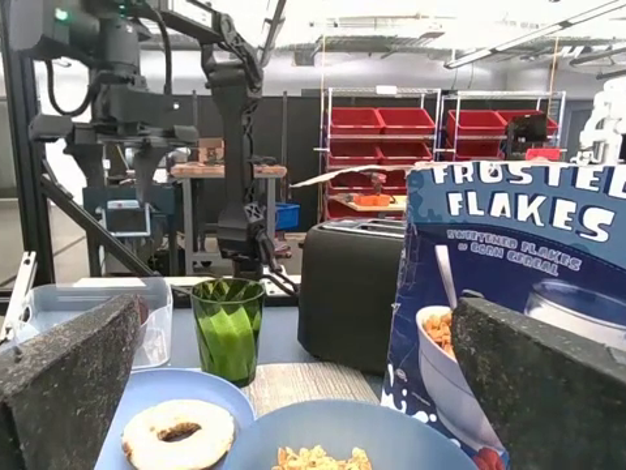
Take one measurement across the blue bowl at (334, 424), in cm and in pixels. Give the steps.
Real span ≈ 15.3 cm
Edges: (239, 435), (442, 435)
Span in pixels = 442 − 239 = 203 px
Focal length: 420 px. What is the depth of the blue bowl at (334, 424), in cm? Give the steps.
Depth = focal length × real span / span in pixels = 420 × 15.3 / 203 = 31.7 cm
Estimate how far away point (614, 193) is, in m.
0.223
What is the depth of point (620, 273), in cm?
22.6
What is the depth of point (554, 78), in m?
4.656
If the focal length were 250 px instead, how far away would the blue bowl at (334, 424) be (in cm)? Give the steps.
Depth = focal length × real span / span in pixels = 250 × 15.3 / 203 = 18.8 cm
